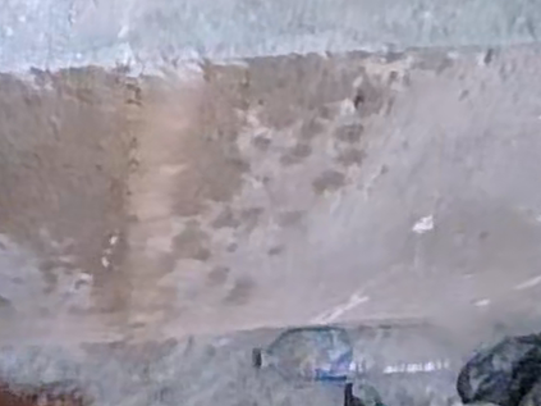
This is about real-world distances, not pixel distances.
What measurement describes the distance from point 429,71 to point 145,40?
0.610ft

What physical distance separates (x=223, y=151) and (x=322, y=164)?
0.302 ft

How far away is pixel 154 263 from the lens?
920 mm

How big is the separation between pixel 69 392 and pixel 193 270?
45.6 centimetres

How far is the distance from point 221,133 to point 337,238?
1.021 ft

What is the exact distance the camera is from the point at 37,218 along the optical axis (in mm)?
742

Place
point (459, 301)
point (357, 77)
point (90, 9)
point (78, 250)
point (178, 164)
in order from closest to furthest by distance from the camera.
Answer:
point (90, 9)
point (357, 77)
point (178, 164)
point (78, 250)
point (459, 301)

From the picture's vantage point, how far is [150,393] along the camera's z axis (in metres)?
1.361

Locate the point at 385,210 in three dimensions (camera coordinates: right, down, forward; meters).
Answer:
(0.108, 0.008, 0.841)

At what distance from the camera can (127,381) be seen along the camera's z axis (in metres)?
1.354

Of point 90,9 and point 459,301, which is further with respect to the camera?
point 459,301

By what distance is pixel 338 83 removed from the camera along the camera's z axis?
1.899 feet

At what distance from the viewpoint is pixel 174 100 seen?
22.10 inches

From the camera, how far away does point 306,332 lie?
1.384m

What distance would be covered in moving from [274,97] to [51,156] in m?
0.172

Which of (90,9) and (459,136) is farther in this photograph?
(459,136)

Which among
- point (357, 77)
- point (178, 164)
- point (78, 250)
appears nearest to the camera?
point (357, 77)

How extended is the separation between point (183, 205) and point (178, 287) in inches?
11.81

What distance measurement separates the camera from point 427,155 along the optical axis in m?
0.723

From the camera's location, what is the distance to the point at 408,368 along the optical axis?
1417 millimetres

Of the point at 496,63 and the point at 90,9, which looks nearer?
the point at 90,9

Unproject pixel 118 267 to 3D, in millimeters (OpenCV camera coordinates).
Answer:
(-167, 70, 930)

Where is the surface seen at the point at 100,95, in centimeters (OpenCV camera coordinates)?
(-10.8, -6.8, 54.1)
